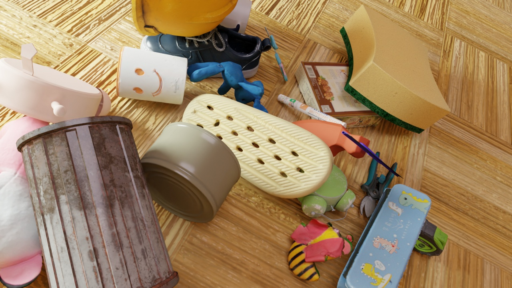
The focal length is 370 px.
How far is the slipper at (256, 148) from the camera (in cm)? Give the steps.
Opposite edges: (184, 109), (326, 180)
Physical size parallel to the image plane ≈ 25.7 cm
Size in pixels = sqrt((326 - 184)^2 + (180 - 109)^2) = 159 px
Distance from the camera = focal length * physical size / size in pixels = 370 * 25.7 / 159 = 59.8 cm
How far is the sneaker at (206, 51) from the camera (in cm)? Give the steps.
Opposite edges: (143, 37), (259, 63)
Physical size parallel to the image plane ≈ 22.0 cm
Size in pixels = sqrt((259 - 143)^2 + (63 - 37)^2) = 119 px
Distance from the camera = focal length * physical size / size in pixels = 370 * 22.0 / 119 = 68.4 cm
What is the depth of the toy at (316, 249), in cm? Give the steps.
Opposite edges: (289, 249), (352, 249)
Physical size parallel to the image plane ≈ 9.2 cm
Size in pixels = 352 - 289 = 63 px
Distance from the camera = focal length * physical size / size in pixels = 370 * 9.2 / 63 = 54.0 cm
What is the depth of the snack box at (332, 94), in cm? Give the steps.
Opposite edges: (300, 63), (381, 118)
Physical size parallel to the image plane ≈ 19.9 cm
Size in pixels = sqrt((381 - 300)^2 + (118 - 63)^2) = 98 px
Distance from the camera = focal length * physical size / size in pixels = 370 * 19.9 / 98 = 75.1 cm
